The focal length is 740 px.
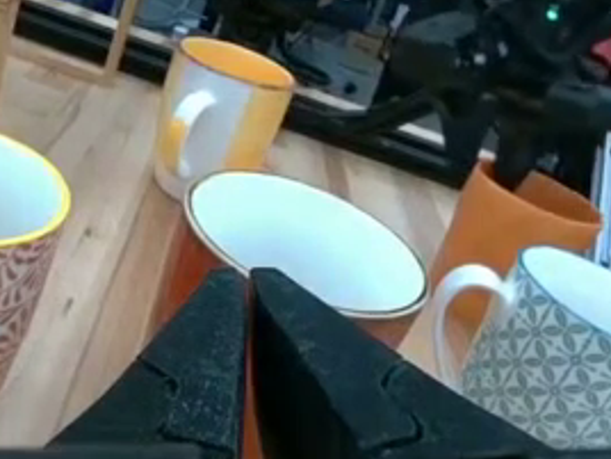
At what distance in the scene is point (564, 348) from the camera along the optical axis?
14.40 inches

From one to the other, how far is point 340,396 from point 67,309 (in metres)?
0.336

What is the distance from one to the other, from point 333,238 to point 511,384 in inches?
5.67

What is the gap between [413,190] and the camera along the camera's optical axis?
76.6 cm

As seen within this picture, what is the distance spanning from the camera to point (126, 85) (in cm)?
71.6

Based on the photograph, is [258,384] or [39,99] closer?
[258,384]

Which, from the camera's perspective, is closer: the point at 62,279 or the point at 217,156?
the point at 62,279

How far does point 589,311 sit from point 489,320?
46 millimetres

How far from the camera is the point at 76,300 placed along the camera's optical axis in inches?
15.25

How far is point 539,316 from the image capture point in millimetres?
370

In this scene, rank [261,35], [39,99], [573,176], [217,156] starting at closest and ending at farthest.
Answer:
[217,156] → [39,99] → [261,35] → [573,176]

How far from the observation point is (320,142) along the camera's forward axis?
785mm

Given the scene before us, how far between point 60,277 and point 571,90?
1.085ft

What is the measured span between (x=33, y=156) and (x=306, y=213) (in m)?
0.112

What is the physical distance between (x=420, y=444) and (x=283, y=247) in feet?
0.728

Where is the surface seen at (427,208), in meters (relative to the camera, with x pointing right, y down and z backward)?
(0.111, -0.021, -0.733)

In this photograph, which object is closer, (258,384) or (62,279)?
(258,384)

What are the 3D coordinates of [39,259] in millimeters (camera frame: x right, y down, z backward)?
(-91, 10, -243)

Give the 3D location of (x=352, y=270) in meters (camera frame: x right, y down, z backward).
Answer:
(0.016, 0.015, -0.281)

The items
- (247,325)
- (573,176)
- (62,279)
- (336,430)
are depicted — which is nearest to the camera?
(336,430)

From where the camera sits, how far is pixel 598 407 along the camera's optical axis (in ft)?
1.220

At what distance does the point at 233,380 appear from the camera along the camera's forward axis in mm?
72

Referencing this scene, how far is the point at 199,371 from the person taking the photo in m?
0.073
